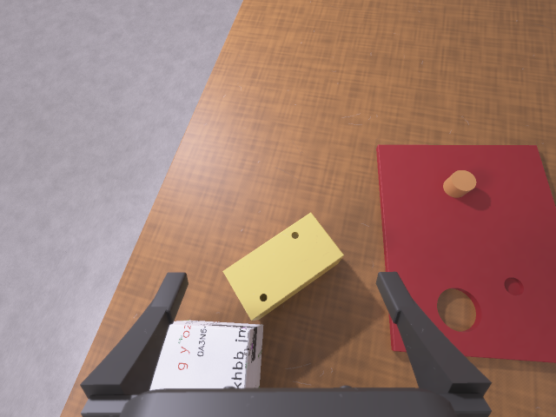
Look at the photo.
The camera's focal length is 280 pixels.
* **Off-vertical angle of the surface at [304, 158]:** 90°
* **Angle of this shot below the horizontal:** 69°
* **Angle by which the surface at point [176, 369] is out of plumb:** 90°
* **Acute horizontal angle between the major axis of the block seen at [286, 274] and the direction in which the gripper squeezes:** 33°
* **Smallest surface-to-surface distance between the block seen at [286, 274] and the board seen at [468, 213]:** 4cm
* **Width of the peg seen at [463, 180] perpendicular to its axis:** 2cm
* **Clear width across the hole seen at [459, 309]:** 4cm
